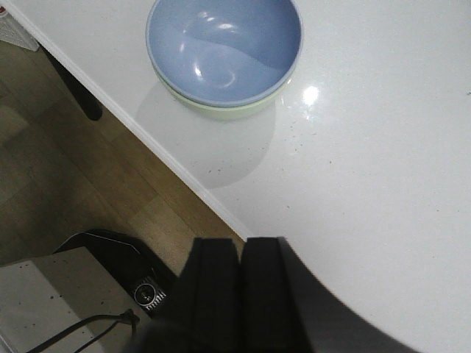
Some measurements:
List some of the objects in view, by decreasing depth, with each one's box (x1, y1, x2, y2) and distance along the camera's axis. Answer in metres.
blue bowl: [146, 0, 302, 107]; 0.368 m
light green bowl: [156, 71, 289, 120]; 0.310 m

